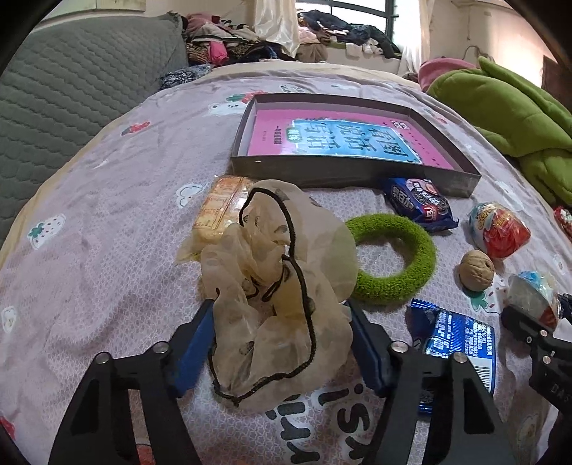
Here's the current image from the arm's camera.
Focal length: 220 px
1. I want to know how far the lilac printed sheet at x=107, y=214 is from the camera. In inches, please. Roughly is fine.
7 inches.
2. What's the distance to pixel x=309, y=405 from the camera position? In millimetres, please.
91 millimetres.
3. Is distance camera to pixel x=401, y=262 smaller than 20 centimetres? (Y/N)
Y.
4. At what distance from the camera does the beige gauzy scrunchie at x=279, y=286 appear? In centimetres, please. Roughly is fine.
9 centimetres.
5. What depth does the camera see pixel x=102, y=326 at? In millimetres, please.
108 millimetres.
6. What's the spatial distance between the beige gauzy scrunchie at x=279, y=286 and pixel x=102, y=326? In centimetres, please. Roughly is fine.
13 centimetres.
